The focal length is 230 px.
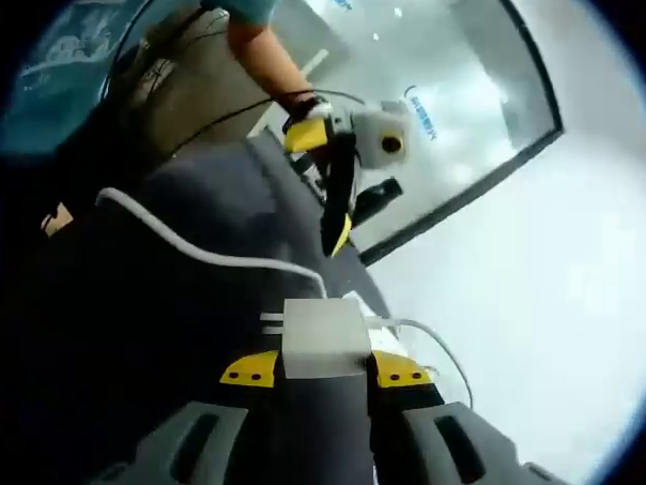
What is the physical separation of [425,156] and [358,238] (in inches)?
18.73

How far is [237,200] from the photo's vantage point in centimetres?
24.7

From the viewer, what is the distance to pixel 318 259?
1.271 ft

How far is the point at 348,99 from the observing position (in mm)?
747

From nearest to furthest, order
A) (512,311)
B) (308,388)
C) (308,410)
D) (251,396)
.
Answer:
1. (251,396)
2. (308,410)
3. (308,388)
4. (512,311)

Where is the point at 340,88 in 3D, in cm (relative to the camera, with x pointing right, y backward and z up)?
(6.2, -71.0, 58.3)

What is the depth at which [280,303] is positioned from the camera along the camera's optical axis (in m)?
0.213

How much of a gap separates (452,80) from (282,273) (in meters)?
1.020

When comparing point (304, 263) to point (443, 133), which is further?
point (443, 133)

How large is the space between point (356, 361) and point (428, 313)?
2.193 feet

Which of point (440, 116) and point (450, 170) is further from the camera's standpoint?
point (450, 170)

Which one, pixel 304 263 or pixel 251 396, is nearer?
pixel 251 396

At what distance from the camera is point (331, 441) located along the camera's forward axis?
0.454 feet

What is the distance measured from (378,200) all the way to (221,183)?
377 mm

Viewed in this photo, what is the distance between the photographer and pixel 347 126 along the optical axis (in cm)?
22.9

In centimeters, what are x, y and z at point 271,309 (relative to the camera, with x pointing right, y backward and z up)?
(-4.7, -19.3, -6.0)

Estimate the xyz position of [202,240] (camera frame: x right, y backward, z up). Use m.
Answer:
(-0.094, -0.160, 0.002)

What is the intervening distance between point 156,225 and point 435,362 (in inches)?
26.85

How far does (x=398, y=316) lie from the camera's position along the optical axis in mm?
734

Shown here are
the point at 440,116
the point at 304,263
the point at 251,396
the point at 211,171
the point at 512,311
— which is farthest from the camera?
the point at 440,116

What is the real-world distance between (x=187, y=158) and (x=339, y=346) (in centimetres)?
22.0

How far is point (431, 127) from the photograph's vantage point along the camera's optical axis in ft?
2.547

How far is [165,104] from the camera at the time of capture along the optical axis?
0.665 m
